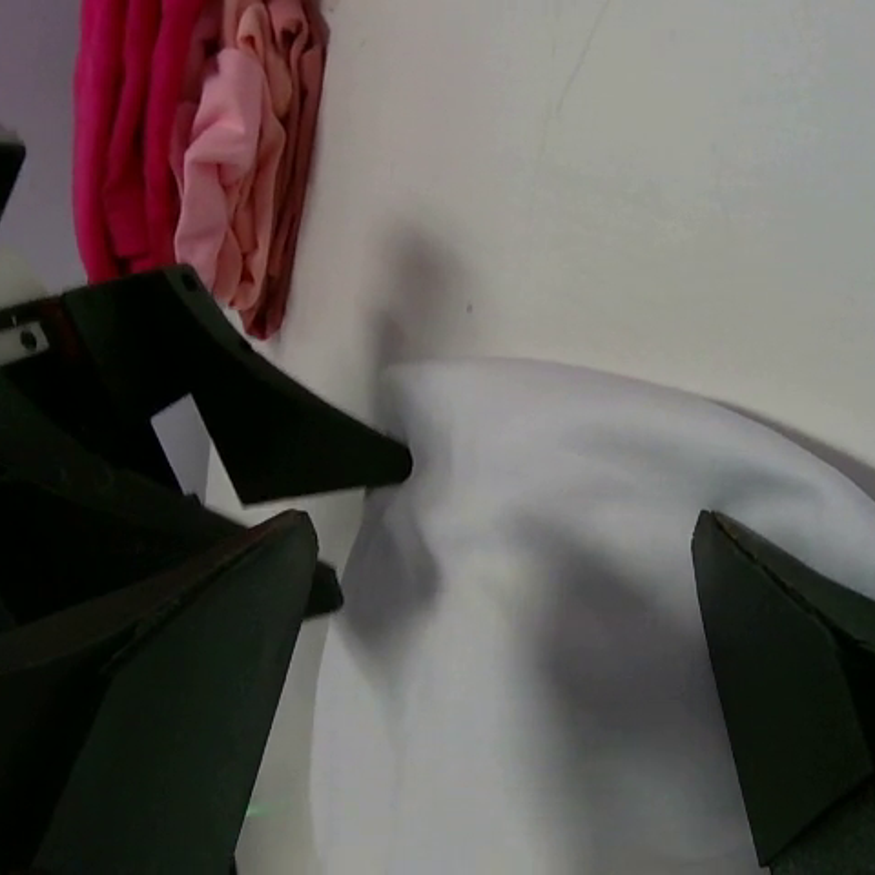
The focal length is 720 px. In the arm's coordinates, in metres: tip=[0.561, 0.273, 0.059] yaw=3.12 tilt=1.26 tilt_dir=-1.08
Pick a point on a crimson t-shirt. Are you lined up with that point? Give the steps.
Crimson t-shirt: pixel (124, 148)
Spot straight below the gripper: (634, 527)
Gap right in the image ≈ -0.317 m
Gap up in the image ≈ 0.205 m
Image right, in the arm's axes = (cos(yaw), sin(yaw)) = (cos(3.12), sin(3.12)) = (-1.000, 0.022)
Image up, in the arm's axes = (-sin(yaw), cos(yaw)) = (-0.022, -1.000)
Move = gap right · image right + gap up · image up = -0.317 · (-1.000, 0.022) + 0.205 · (-0.022, -1.000) = (0.312, -0.212) m
Goal = tip + move = (0.561, 0.273) + (0.312, -0.212) = (0.873, 0.061) m
Distance to move = √(0.312² + (-0.212)²) = 0.377 m
Lined up (within 0.02 m)? 0.377 ≥ 0.02, so no
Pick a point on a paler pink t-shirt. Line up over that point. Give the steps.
Paler pink t-shirt: pixel (245, 164)
Spot straight below the gripper: (634, 527)
Gap right in the image ≈ -0.290 m
Gap up in the image ≈ 0.201 m
Image right, in the arm's axes = (cos(yaw), sin(yaw)) = (cos(3.12), sin(3.12)) = (-1.000, 0.022)
Image up, in the arm's axes = (-sin(yaw), cos(yaw)) = (-0.022, -1.000)
Move = gap right · image right + gap up · image up = -0.290 · (-1.000, 0.022) + 0.201 · (-0.022, -1.000) = (0.286, -0.207) m
Goal = tip + move = (0.561, 0.273) + (0.286, -0.207) = (0.847, 0.066) m
Distance to move = √(0.286² + (-0.207)²) = 0.353 m
Lined up before the move (within 0.02 m)? 0.353 ≥ 0.02, so no
